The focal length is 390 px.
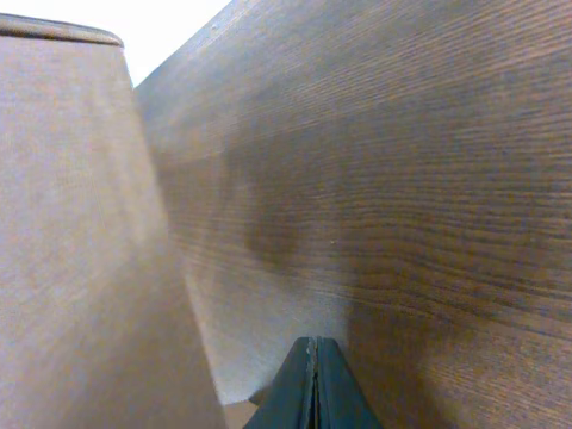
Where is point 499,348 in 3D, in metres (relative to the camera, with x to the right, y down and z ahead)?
(0.084, 0.053, 0.145)

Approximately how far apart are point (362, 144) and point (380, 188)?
0.097ft

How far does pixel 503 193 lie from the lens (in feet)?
0.49

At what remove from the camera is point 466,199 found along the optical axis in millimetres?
162

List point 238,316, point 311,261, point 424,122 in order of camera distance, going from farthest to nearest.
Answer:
point 238,316 → point 311,261 → point 424,122

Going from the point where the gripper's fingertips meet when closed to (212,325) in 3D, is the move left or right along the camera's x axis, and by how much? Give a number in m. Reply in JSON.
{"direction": "left", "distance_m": 0.071}

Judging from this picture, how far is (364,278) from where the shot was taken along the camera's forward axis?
20.6 cm

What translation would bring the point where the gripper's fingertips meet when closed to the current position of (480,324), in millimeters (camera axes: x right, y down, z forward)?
(72, 11, 58)

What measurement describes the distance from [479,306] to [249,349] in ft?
0.61

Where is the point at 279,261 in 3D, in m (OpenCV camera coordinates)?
(-0.004, 0.033, 0.271)

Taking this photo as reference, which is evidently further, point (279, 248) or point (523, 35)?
point (279, 248)

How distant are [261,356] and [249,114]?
0.623 feet

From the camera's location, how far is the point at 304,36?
27.1 cm

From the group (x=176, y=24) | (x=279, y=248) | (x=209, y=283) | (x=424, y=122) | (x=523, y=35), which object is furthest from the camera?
(x=176, y=24)

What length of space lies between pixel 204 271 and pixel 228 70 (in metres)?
0.19

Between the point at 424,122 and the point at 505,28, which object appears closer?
the point at 505,28

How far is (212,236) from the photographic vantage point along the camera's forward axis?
1.180 ft

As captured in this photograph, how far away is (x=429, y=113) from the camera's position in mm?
181

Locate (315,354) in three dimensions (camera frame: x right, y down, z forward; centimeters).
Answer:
(0.7, 3.1, 8.5)

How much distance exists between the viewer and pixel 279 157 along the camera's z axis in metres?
0.28

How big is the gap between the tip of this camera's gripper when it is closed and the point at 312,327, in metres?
0.15

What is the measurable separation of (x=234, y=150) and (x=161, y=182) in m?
0.18

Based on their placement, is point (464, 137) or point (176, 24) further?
point (176, 24)

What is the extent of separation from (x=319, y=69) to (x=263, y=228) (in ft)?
0.39

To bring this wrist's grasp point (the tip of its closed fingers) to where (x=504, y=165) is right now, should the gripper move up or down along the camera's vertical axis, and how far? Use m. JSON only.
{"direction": "up", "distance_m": 0.055}

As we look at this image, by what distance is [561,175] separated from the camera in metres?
0.13

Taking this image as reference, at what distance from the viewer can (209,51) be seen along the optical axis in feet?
1.33
